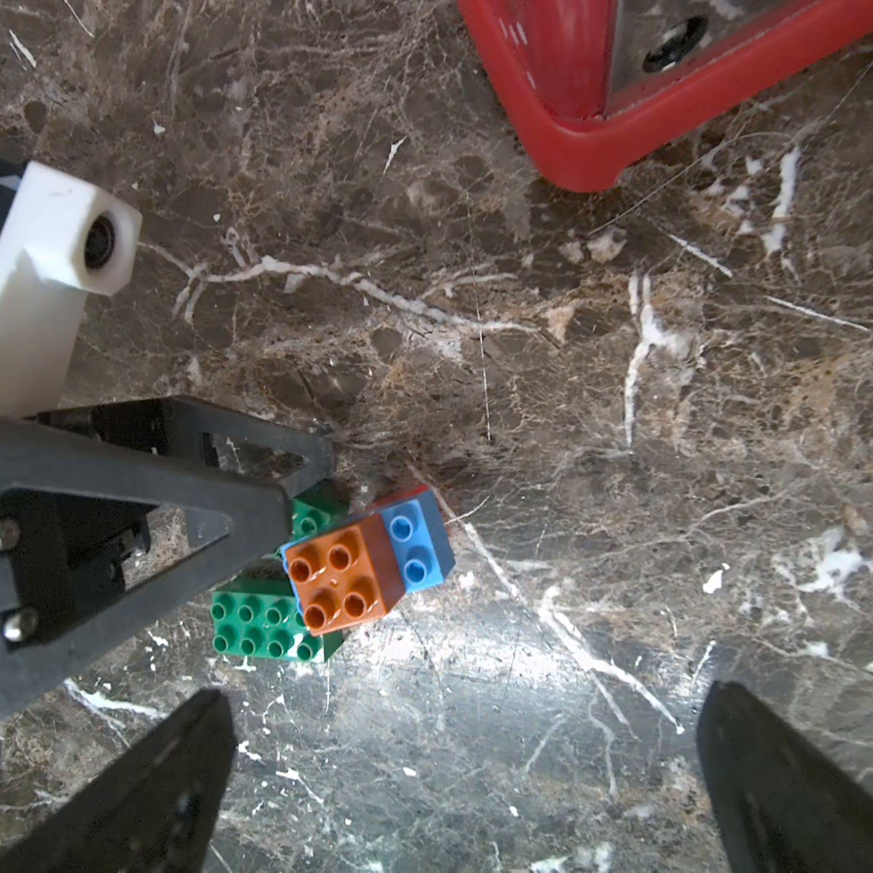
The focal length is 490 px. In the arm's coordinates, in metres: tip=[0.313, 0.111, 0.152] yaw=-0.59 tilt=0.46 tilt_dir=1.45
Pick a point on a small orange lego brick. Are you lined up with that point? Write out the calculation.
Small orange lego brick: pixel (343, 565)
Where the gripper would land: (538, 530)
Gap right in the picture ~ -0.061 m
Gap up in the picture ~ 0.003 m
Picture right, in the arm's axes = (cos(yaw), sin(yaw)) = (cos(-0.59), sin(-0.59)) = (0.831, -0.556)
Picture up, in the arm's axes = (-sin(yaw), cos(yaw)) = (0.556, 0.831)
Move = gap right * picture right + gap up * picture up = -0.061 * (0.831, -0.556) + 0.003 * (0.556, 0.831) = (-0.049, 0.036) m
Goal = tip + move = (0.313, 0.111) + (-0.049, 0.036) = (0.264, 0.147) m
Distance to move = sqrt((-0.049)**2 + 0.036**2) = 0.061 m
Lined up (within 0.02 m)? 0.061 >= 0.02, so no
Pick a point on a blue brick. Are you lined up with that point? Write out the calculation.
Blue brick: pixel (415, 525)
Where the gripper would land: (538, 530)
Gap right in the picture ~ -0.041 m
Gap up in the picture ~ 0.013 m
Picture right, in the arm's axes = (cos(yaw), sin(yaw)) = (cos(-0.59), sin(-0.59)) = (0.831, -0.556)
Picture up, in the arm's axes = (-sin(yaw), cos(yaw)) = (0.556, 0.831)
Move = gap right * picture right + gap up * picture up = -0.041 * (0.831, -0.556) + 0.013 * (0.556, 0.831) = (-0.027, 0.034) m
Goal = tip + move = (0.313, 0.111) + (-0.027, 0.034) = (0.286, 0.145) m
Distance to move = sqrt((-0.027)**2 + 0.034**2) = 0.043 m
Lined up (within 0.02 m)? 0.043 >= 0.02, so no
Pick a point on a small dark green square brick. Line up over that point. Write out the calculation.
Small dark green square brick: pixel (255, 610)
Where the gripper would land: (538, 530)
Gap right in the picture ~ -0.141 m
Gap up in the picture ~ -0.043 m
Picture right, in the arm's axes = (cos(yaw), sin(yaw)) = (cos(-0.59), sin(-0.59)) = (0.831, -0.556)
Picture up, in the arm's axes = (-sin(yaw), cos(yaw)) = (0.556, 0.831)
Move = gap right * picture right + gap up * picture up = -0.141 * (0.831, -0.556) + (-0.043) * (0.556, 0.831) = (-0.141, 0.043) m
Goal = tip + move = (0.313, 0.111) + (-0.141, 0.043) = (0.172, 0.154) m
Distance to move = sqrt((-0.141)**2 + 0.043**2) = 0.147 m
Lined up before the move (within 0.02 m)? 0.147 >= 0.02, so no
